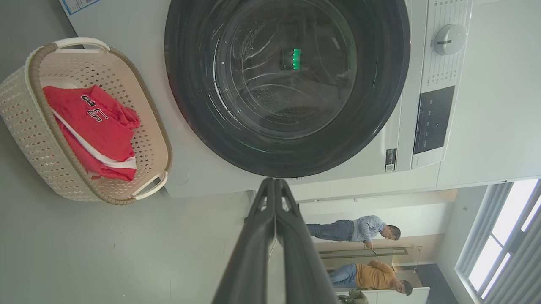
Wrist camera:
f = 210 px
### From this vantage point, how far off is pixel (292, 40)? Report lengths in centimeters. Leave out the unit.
44.4

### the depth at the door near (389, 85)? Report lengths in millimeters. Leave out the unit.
410

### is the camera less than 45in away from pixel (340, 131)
yes

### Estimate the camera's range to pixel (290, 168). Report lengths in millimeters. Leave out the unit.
501

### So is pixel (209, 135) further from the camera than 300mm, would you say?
yes

